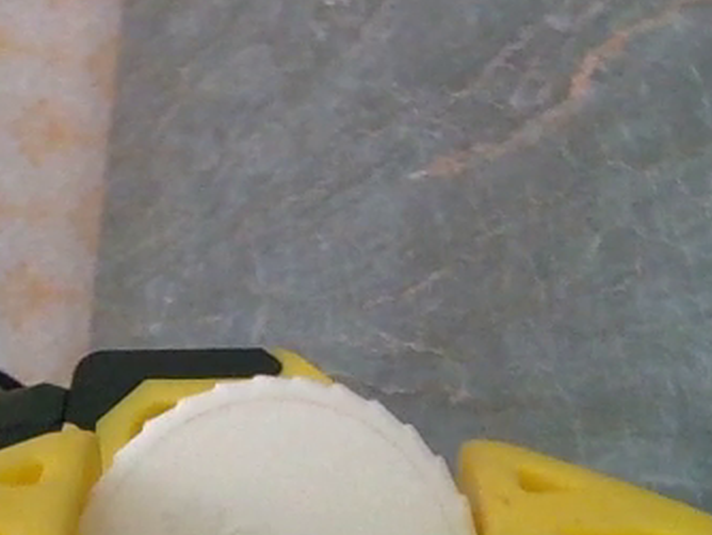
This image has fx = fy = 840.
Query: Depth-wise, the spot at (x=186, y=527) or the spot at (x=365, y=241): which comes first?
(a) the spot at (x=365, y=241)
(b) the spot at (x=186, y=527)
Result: b
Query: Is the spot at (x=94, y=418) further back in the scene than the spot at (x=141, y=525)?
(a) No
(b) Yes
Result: b
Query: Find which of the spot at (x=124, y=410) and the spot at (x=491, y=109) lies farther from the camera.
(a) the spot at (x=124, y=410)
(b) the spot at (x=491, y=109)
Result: b
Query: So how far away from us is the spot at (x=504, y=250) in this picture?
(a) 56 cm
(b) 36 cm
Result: b
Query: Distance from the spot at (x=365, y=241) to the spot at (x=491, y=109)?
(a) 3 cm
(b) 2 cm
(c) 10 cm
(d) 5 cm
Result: c
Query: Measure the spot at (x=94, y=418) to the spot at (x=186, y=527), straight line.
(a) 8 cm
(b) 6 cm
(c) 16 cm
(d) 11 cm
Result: a
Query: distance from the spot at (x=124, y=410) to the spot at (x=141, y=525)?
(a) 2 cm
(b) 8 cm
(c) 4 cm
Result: b
